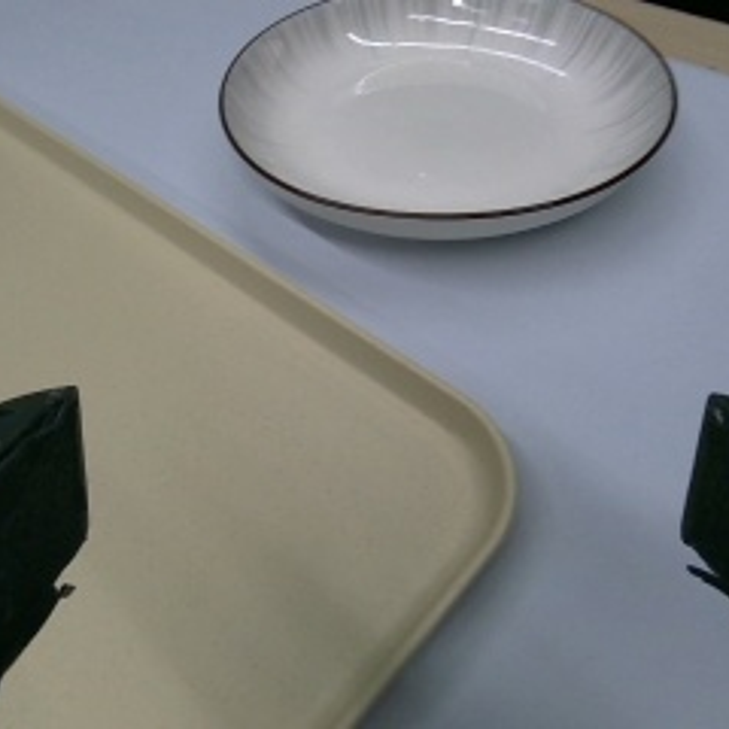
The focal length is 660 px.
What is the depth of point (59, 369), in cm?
22.5
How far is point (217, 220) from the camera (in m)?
0.271
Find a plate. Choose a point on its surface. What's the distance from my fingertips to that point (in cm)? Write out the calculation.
Where the fingertips would meet: at (370, 402), depth ~ 11.2 cm
Plate: at (432, 116), depth ~ 30.0 cm
Ahead = object depth - fingertip depth = 30.0 - 11.2 = 18.8 cm
Right of the fingertips ~ 4.3 cm
Down from the fingertips ~ -11.9 cm
Total distance = sqrt(ahead**2 + right**2 + down**2) = sqrt(18.8**2 + 4.3**2 + (-11.9)**2) = 22.7 cm
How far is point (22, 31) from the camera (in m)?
0.392
